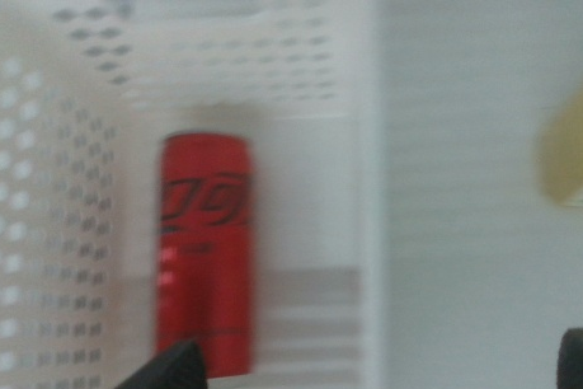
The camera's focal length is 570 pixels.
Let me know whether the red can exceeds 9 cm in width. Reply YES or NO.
NO

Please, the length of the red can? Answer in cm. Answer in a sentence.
The longest measurement of the red can is around 11.8 cm.

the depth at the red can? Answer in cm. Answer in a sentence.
The photo places the red can at a depth of 29.9 cm.

